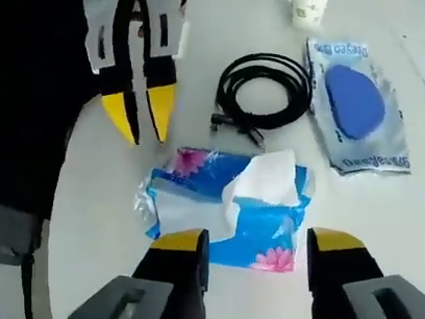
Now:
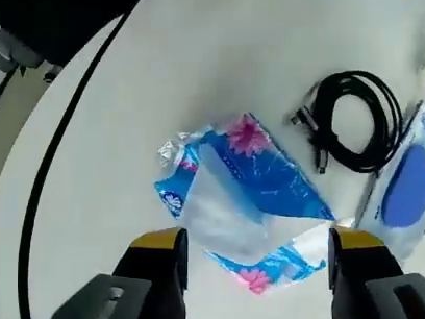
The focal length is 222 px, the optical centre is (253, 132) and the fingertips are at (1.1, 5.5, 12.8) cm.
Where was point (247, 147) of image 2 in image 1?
[192, 167]
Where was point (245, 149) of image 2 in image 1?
[191, 169]
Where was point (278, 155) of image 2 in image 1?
[218, 157]
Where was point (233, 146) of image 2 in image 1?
[183, 173]
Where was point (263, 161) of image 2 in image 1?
[207, 166]
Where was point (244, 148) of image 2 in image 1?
[190, 169]
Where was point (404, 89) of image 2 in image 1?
[287, 43]
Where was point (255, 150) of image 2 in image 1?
[199, 165]
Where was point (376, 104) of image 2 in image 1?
[271, 71]
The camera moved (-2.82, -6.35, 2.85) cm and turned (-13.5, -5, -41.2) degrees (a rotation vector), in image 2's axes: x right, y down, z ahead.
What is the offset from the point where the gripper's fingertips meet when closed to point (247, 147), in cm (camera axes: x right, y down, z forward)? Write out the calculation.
Same point in image 1: (192, 167)
Lens distortion: small
Without the rotation = (192, 167) rotated by (13.5, 5, 41.2) degrees = (221, 77)
Shift in y = 77 - 147 = -70 px
Pixels from centre = 77 - 132 = -55 px
Depth = (focal length * move down - pixels from centre * move ahead) / shift = (222 * (-6.35) - (-55) * 2.85) / (-70) = (-1409.7 - (-156.75)) / (-70) = -1252.95 / (-70) = 17.9 cm
Right of the camera = (x - centre x) * depth / focal length = (247 - 253) * 17.9 / 222 = -0.5 cm
Down from the camera = (y - centre y) * depth / focal length = (147 - 132) * 17.9 / 222 = 1.2 cm
From the fingertips = (right, down, depth) - fingertips = (-0.5, 1.2, 17.9) - (1.1, 5.5, 12.8) = (-1.6, -4.3, 5.1) cm
Would closing now pinch that exact spot? no
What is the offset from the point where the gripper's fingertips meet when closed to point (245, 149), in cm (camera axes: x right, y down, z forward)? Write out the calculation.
Same point in image 1: (191, 169)
Lens distortion: small
Without the rotation = (191, 169) rotated by (13.5, 5, 41.2) degrees = (219, 78)
Shift in y = 78 - 149 = -71 px
Pixels from centre = 78 - 132 = -54 px
Depth = (focal length * move down - pixels from centre * move ahead) / shift = (222 * (-6.35) - (-54) * 2.85) / (-71) = (-1409.7 - (-153.9)) / (-71) = -1255.8 / (-71) = 17.7 cm
Right of the camera = (x - centre x) * depth / focal length = (245 - 253) * 17.7 / 222 = -0.6 cm
Down from the camera = (y - centre y) * depth / focal length = (149 - 132) * 17.7 / 222 = 1.4 cm
From the fingertips = (right, down, depth) - fingertips = (-0.6, 1.4, 17.7) - (1.1, 5.5, 12.8) = (-1.7, -4.1, 4.9) cm
Would closing now pinch that exact spot? no
